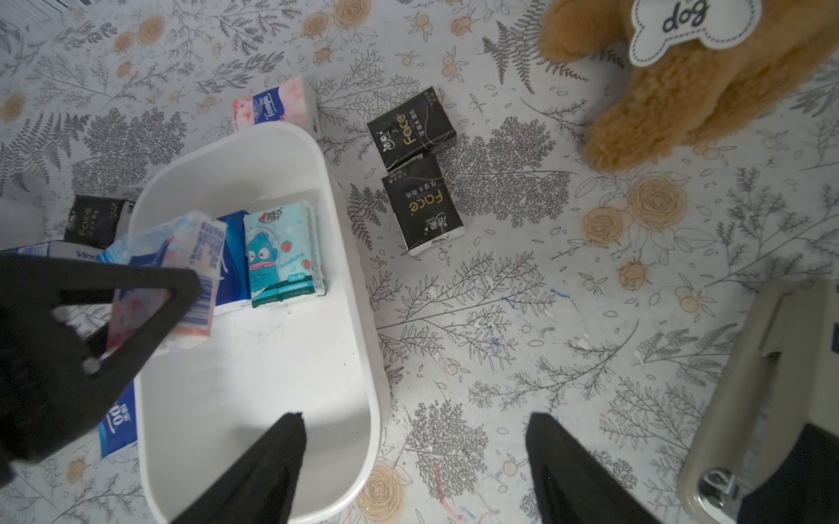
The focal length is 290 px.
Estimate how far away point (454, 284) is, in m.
0.234
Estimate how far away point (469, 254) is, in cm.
23.6
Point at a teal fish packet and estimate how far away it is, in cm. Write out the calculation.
Location: (281, 230)
Opposite edges: (276, 207), (289, 299)
Span in the image = sqrt((289 - 276)**2 + (299 - 207)**2) = 93 px
True span ~ 7.0 cm
Distance = focal length * true span / span in the image = 290 * 7.0 / 93 = 21.8 cm
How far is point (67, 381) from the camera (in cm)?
10.6
